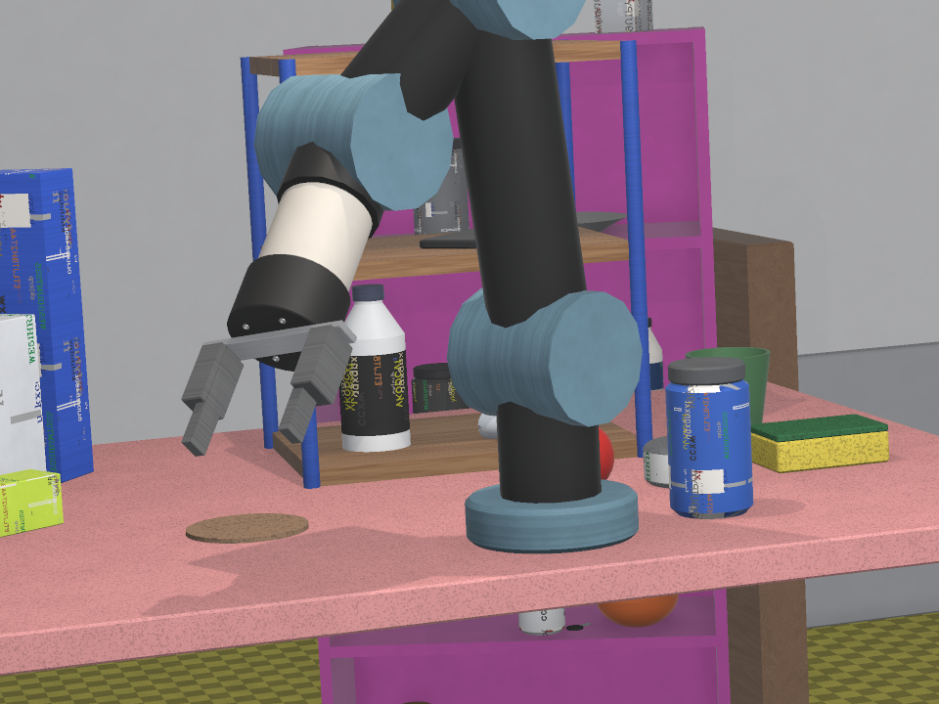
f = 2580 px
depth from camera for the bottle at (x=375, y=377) 2.39 metres.
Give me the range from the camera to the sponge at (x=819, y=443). Around 2.29 metres.
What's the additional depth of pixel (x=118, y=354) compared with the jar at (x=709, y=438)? Close to 3.82 metres.
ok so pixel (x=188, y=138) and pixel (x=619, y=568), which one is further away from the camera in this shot My answer is pixel (x=188, y=138).
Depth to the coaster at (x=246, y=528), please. Looks like 2.14 metres.
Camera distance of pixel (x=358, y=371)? Roughly 2.39 metres.
